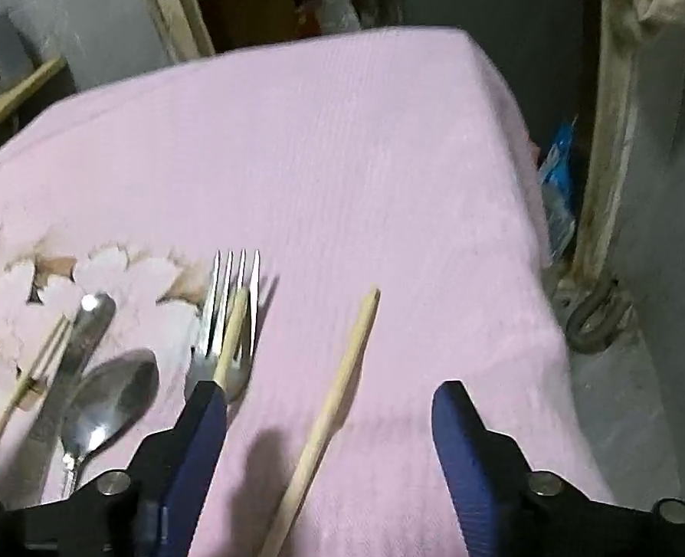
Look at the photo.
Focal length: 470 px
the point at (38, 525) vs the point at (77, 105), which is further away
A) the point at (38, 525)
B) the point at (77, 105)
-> B)
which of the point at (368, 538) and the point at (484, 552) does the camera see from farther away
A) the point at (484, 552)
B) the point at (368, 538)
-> B)
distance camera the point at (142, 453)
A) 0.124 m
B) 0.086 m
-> B)
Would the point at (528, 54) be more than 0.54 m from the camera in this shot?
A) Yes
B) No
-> A)
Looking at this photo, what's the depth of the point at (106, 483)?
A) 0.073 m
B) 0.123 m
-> A)
